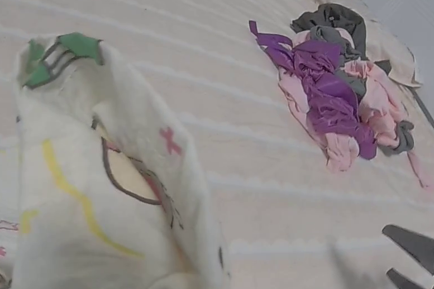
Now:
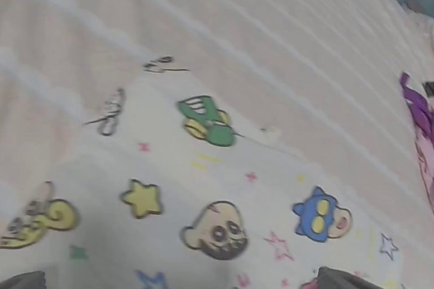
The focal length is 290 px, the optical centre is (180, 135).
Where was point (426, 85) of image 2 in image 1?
[293, 24]
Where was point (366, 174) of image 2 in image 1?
[193, 140]
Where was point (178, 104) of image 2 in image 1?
out of view
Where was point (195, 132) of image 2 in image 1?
out of view
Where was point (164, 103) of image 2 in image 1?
out of view
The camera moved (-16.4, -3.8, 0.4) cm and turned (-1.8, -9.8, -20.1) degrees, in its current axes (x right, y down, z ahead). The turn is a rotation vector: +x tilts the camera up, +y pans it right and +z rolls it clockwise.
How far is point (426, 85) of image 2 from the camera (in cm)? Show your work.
Same point in image 1: (293, 24)
Lens distortion: too large to triangulate
Depth by eye ≈ 63.3 cm
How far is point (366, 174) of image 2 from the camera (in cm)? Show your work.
Same point in image 1: (193, 140)
Lens distortion: too large to triangulate
Depth by eye ≈ 32.7 cm
